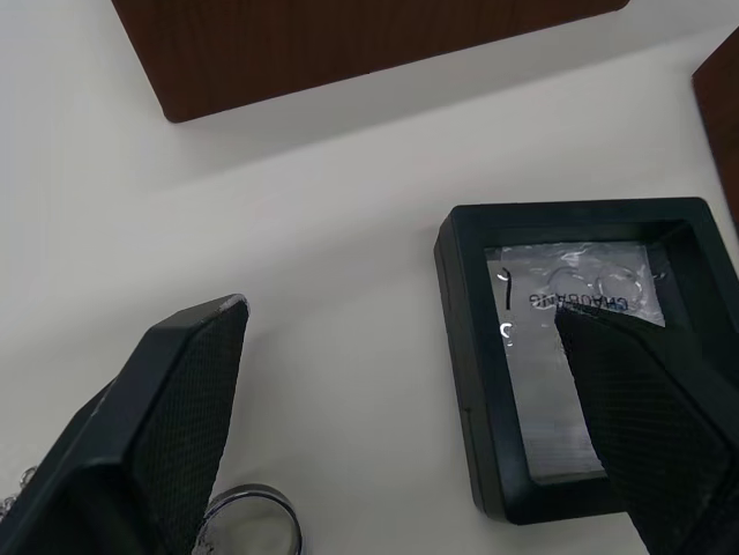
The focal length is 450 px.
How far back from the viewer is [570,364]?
9.8cm

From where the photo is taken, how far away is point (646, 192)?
0.137 metres

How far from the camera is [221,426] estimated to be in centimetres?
8.5

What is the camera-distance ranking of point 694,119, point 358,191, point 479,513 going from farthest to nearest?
point 694,119 > point 358,191 > point 479,513

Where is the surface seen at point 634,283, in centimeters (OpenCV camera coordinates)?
(7.0, 0.1, 11.6)

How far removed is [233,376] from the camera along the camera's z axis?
3.66 inches

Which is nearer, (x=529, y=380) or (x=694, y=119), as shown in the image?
(x=529, y=380)

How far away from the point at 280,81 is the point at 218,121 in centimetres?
2.2

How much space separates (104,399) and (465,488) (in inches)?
3.07

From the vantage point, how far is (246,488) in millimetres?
94

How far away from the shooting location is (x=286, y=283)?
115mm

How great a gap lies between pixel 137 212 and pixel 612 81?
0.158 meters

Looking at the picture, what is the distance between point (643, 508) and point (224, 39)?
13.2 cm

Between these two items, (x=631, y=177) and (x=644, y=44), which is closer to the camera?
(x=631, y=177)

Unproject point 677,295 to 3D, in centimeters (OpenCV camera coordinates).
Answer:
(8.0, 0.4, 11.4)

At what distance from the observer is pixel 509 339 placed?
10.8cm

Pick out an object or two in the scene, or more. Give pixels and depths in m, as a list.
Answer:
- display case (543, 399): 0.104 m

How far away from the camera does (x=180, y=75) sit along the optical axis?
0.115 metres
